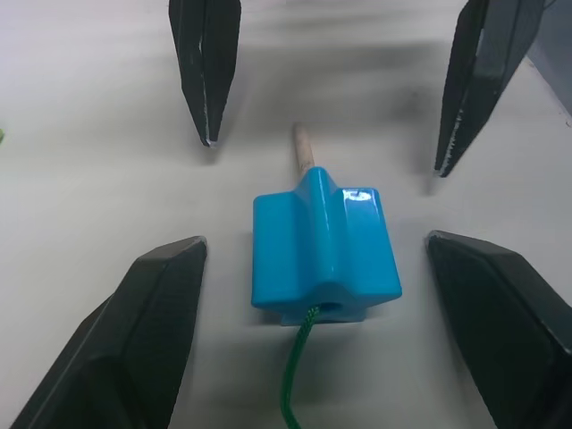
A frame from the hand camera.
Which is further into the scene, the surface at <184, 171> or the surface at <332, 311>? The surface at <184, 171>
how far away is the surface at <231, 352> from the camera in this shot 8.8 cm
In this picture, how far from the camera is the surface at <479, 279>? 7.4 cm
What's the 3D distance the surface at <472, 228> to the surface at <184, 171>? 9.4 cm
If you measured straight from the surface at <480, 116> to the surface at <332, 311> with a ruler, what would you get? 6.5 cm
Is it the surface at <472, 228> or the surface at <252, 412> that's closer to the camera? The surface at <252, 412>
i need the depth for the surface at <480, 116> 9.4 cm
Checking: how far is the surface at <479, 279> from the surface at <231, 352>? 6.0 cm
